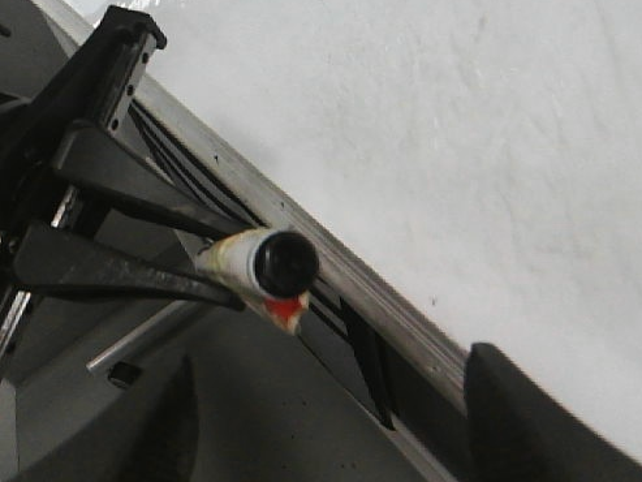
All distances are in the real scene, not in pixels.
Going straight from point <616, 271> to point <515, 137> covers 6.0 cm.
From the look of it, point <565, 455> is 7.5 cm from the camera.
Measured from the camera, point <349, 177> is 29.7 cm away.
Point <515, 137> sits 23.7 cm from the camera.
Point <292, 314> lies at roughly 17.5 cm from the camera.
